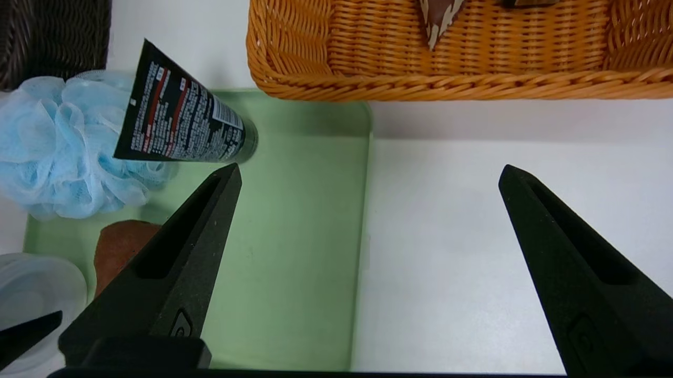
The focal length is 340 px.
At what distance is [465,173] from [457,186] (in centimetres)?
1.3

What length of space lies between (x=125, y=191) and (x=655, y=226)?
436mm

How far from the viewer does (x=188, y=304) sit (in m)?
0.083

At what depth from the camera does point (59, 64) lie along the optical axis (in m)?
0.333

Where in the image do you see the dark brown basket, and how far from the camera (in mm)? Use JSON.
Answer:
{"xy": [52, 37], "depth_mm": 322}

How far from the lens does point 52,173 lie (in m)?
0.270

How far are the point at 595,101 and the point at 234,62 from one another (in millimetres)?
340

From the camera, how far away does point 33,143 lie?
0.259 metres

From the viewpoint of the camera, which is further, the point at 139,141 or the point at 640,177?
the point at 640,177

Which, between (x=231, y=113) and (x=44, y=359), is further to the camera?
(x=44, y=359)

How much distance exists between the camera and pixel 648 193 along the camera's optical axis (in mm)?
265

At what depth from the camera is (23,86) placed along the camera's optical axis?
0.900ft

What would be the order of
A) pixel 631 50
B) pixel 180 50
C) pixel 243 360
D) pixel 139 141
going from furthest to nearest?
pixel 180 50 > pixel 243 360 > pixel 631 50 > pixel 139 141

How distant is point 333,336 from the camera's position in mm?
301

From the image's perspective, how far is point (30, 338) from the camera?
0.298 m

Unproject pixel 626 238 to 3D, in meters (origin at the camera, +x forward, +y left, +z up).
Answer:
(0.263, -0.222, -0.035)

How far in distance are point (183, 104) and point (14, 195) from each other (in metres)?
0.162

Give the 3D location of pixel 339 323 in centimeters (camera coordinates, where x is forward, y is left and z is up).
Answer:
(30.1, 0.0, -11.5)
